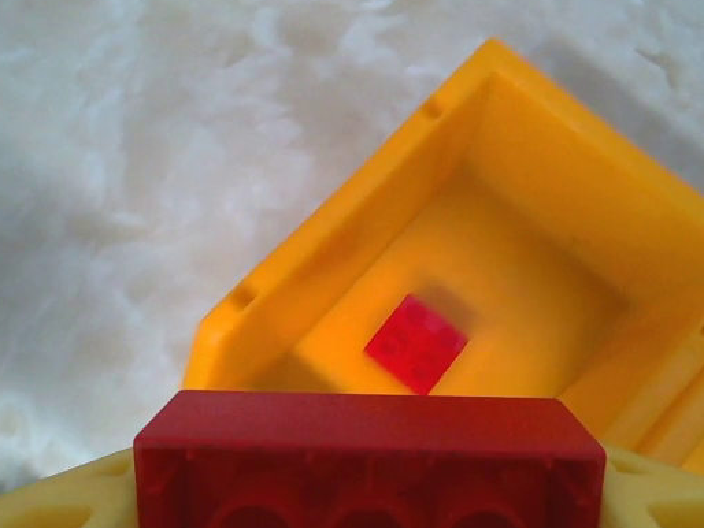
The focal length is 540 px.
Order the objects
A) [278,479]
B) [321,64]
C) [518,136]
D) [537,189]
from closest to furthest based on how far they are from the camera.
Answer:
[278,479] < [518,136] < [537,189] < [321,64]

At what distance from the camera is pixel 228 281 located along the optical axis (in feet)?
0.832

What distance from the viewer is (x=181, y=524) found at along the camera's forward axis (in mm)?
71

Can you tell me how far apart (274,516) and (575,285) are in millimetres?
202

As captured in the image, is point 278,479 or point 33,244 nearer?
point 278,479

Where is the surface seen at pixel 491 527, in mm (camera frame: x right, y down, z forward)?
(18, 35, 70)

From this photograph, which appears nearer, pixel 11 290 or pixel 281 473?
pixel 281 473

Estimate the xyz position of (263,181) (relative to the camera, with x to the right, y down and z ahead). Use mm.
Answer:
(-43, -40, 265)

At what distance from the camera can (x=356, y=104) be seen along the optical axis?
27.2 centimetres

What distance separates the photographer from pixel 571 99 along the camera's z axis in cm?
18.0

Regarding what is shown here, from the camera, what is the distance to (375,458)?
0.227ft

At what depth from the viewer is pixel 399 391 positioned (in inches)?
9.20

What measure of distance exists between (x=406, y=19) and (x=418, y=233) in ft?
0.387

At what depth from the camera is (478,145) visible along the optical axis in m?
0.230

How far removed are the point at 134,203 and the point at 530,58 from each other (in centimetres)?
21.1

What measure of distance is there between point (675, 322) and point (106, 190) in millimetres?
254

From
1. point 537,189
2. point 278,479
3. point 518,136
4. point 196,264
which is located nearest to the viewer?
point 278,479

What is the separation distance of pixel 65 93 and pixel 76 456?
0.599ft

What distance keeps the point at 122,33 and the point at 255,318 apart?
20.3 cm

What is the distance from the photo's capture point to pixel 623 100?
0.862 ft

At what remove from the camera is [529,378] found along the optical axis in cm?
23.1

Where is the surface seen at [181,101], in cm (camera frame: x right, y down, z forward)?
(-8.7, -8.3, 27.9)

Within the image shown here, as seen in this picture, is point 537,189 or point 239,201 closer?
point 537,189
